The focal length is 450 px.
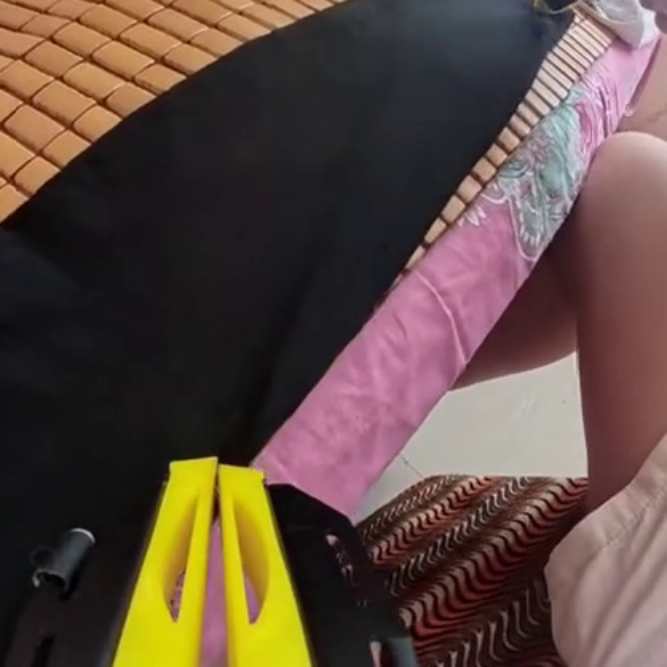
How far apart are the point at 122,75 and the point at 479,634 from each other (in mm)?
509

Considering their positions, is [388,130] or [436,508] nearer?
[388,130]

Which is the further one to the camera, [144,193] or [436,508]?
[436,508]

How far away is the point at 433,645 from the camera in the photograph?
0.343 meters

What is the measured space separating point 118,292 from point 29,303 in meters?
0.046

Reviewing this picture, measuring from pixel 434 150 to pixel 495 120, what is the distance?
81 millimetres

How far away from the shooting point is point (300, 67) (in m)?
0.289

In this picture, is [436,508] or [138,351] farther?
[436,508]

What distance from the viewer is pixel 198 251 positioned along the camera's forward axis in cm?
22.8

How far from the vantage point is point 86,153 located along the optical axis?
0.225 metres

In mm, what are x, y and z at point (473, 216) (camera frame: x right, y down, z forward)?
(94, -80, 301)

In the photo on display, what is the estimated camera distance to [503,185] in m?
0.323

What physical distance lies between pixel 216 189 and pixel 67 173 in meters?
0.083

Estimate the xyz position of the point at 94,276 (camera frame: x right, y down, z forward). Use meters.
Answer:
(-0.115, -0.033, 0.205)

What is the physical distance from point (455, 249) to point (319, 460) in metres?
0.157

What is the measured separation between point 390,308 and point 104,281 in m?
0.152

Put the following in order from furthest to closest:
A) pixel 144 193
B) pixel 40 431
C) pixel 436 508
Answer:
1. pixel 436 508
2. pixel 144 193
3. pixel 40 431

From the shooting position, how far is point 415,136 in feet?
0.978

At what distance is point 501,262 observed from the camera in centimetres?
31.9

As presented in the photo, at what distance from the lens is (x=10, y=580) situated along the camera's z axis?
0.486ft

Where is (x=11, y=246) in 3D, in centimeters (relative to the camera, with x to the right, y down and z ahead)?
(-16.0, -5.5, 19.6)

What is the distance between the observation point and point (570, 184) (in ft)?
1.280

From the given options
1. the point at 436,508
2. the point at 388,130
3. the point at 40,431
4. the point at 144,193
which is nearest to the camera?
the point at 40,431
